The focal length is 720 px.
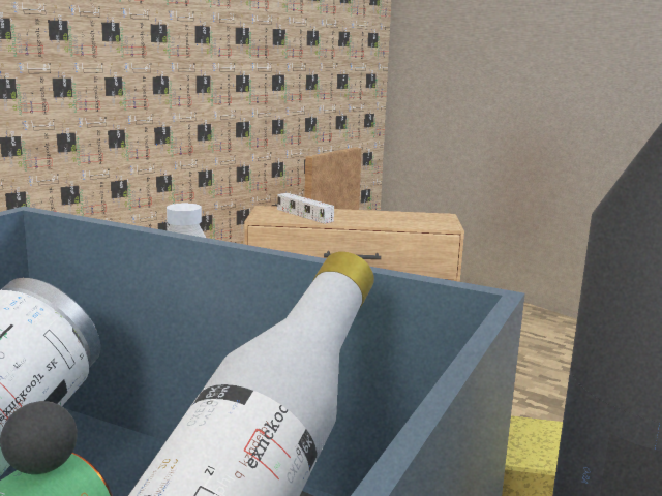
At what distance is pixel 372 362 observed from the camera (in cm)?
45.9

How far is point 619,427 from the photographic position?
319 mm

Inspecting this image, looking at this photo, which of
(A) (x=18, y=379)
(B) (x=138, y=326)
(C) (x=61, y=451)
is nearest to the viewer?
(C) (x=61, y=451)

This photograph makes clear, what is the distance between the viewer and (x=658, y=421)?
0.31 metres

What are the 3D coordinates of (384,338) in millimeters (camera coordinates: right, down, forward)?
(34, 57, 451)

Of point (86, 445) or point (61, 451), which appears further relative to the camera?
point (86, 445)

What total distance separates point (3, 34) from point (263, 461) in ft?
8.07

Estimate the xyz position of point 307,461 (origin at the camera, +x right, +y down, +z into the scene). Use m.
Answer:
(-0.010, 0.090, 0.301)

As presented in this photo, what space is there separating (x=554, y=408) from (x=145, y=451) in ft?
6.50

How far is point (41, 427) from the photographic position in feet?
1.26

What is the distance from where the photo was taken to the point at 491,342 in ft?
1.14

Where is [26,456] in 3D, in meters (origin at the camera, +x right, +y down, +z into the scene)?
(-0.162, 0.111, 0.382)

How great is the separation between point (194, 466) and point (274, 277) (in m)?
0.21

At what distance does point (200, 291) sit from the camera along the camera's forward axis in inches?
19.97

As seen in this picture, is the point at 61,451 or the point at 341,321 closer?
the point at 341,321

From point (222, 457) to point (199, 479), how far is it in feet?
0.04

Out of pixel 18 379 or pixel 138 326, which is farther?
pixel 138 326

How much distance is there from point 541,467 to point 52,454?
12.29 inches

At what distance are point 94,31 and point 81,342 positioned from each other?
7.718 feet

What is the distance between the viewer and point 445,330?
432 mm

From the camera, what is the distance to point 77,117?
259.0 centimetres

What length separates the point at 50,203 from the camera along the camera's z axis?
259.5cm

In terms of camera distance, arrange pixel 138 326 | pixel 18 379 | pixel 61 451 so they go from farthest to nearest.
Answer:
pixel 138 326
pixel 18 379
pixel 61 451
